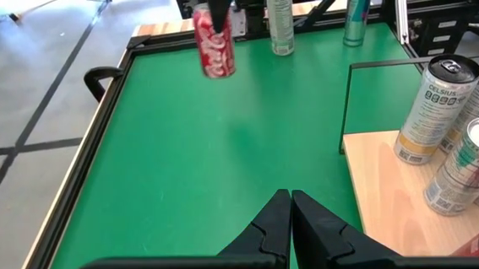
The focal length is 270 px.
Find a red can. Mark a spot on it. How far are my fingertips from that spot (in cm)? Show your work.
Where the fingertips would meet: pixel (289, 202), depth ≈ 11.0 cm
Red can: pixel (215, 42), depth ≈ 47.4 cm
Forward = object depth - fingertip depth = 47.4 - 11.0 = 36.4 cm
Right of the fingertips ≈ -9.4 cm
Down from the fingertips ≈ -21.4 cm
Distance = √(forward² + right² + down²) = √(36.4² + (-9.4)² + (-21.4)²) = 43.3 cm
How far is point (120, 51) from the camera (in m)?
2.474
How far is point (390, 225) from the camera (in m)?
0.353
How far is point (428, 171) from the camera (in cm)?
40.1
